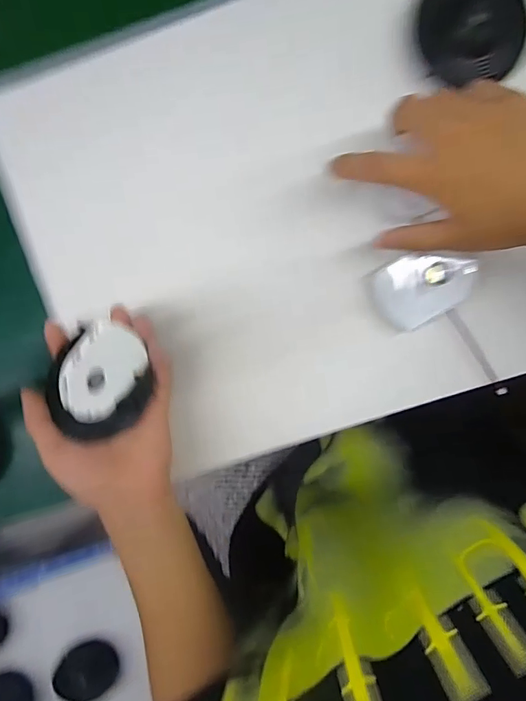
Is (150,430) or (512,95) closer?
(512,95)

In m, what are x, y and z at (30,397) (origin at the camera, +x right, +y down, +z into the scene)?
(-0.185, 0.038, 0.361)

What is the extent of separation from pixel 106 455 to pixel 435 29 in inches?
16.68

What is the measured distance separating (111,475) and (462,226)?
0.32 m

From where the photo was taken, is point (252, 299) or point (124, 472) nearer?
point (124, 472)

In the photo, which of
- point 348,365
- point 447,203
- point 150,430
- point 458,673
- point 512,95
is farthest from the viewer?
point 348,365

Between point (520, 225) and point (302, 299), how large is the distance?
18.9 centimetres

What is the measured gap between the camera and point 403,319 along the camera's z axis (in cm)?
38.9

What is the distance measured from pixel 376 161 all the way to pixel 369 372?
18.0cm

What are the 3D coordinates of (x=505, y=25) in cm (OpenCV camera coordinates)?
(19.0, -25.5, 36.7)

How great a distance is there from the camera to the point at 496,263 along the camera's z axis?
0.45 metres

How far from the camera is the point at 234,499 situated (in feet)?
1.92

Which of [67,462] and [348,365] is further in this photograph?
[348,365]

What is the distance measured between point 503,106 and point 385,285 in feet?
0.49

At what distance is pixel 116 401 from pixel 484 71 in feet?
1.27

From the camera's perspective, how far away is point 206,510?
0.59m

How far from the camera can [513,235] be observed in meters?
0.32

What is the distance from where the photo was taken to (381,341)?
1.364ft

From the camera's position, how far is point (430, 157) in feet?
1.04

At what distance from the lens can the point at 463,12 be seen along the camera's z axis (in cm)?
36.6

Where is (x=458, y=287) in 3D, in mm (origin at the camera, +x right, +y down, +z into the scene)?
(160, -51, 372)

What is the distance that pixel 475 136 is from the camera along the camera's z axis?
0.986 feet

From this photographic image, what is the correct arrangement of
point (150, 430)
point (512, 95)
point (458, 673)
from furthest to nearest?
point (150, 430) > point (512, 95) > point (458, 673)
